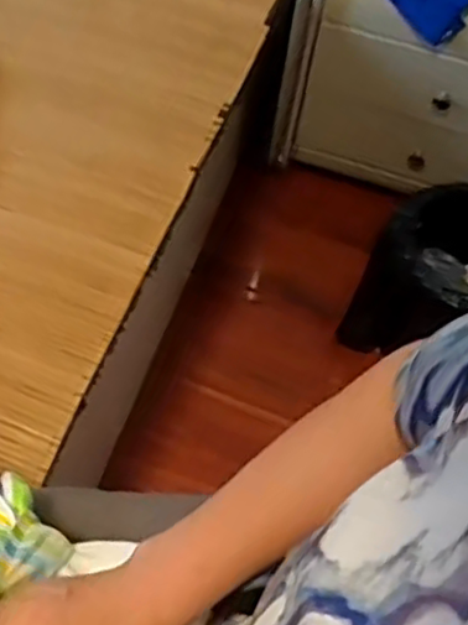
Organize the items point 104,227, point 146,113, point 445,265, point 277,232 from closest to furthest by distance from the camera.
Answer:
1. point 104,227
2. point 146,113
3. point 445,265
4. point 277,232

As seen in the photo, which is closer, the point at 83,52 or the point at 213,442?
the point at 83,52

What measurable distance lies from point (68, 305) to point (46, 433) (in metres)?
0.148

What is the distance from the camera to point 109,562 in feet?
1.909

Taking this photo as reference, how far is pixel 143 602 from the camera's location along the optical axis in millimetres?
466

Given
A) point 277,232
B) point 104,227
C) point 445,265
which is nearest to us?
point 104,227

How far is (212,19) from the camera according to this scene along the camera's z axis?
3.757 feet

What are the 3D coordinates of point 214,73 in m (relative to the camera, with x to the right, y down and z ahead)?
(-0.026, -0.308, 1.057)

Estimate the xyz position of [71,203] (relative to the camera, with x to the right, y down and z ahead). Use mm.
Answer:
(-191, -127, 942)

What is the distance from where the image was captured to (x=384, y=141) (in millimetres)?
1372

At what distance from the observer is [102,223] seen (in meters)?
0.928

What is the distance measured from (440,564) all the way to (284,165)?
1.214 meters

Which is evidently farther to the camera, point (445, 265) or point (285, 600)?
point (445, 265)

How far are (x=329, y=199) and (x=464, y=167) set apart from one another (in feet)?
0.814

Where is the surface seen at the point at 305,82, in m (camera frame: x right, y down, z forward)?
(0.113, -0.370, 1.326)

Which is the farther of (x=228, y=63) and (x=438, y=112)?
(x=438, y=112)

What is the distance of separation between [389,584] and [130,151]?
75.4cm

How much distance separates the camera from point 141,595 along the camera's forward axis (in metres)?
0.468

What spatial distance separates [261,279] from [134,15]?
55.0 centimetres

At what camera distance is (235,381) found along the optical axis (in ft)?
4.182

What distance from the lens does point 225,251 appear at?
1503 mm

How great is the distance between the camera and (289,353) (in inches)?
52.14

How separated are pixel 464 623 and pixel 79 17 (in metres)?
1.024
